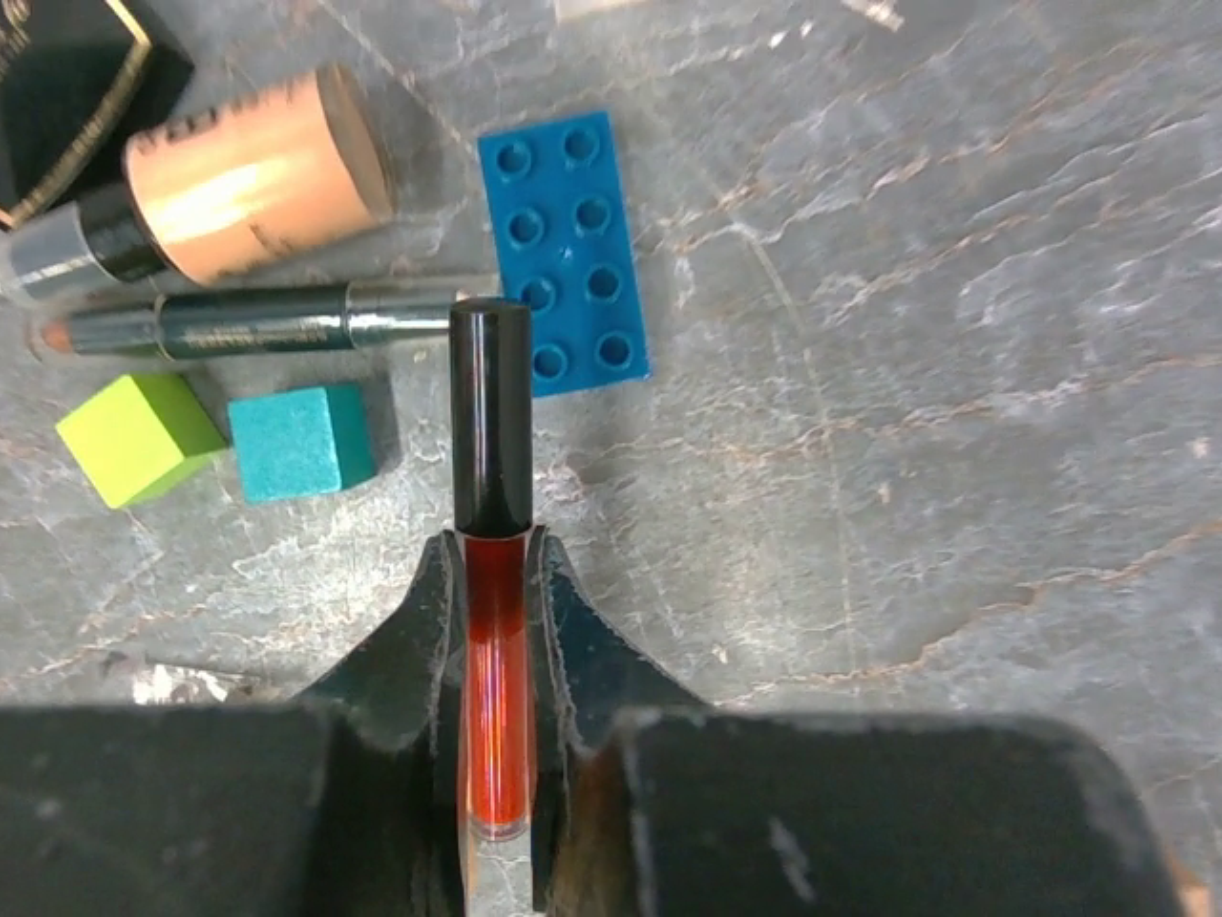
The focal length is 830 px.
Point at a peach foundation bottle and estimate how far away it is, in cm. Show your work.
Location: (260, 182)
Opposite edges: (156, 129), (212, 285)
Size in the image = √((212 − 156)² + (285 − 129)²) = 166 px
Actual size ≈ 3.5 cm
Distance from the camera = focal length × actual size ÷ size in the image = 830 × 3.5 ÷ 166 = 17.5 cm
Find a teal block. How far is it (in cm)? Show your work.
Location: (298, 428)
Opposite edges: (238, 454), (368, 432)
Size in the image = √((368 − 238)² + (454 − 432)²) = 132 px
Actual size ≈ 3.2 cm
Distance from the camera = focal length × actual size ÷ size in the image = 830 × 3.2 ÷ 132 = 20.1 cm
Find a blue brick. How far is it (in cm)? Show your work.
Location: (558, 209)
Opposite edges: (542, 125), (588, 387)
Size in the image = √((588 − 542)² + (387 − 125)²) = 266 px
Actual size ≈ 6.3 cm
Distance from the camera = focal length × actual size ÷ size in the image = 830 × 6.3 ÷ 266 = 19.7 cm
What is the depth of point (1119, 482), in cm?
19.7
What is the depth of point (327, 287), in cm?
20.1
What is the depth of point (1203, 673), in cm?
20.0
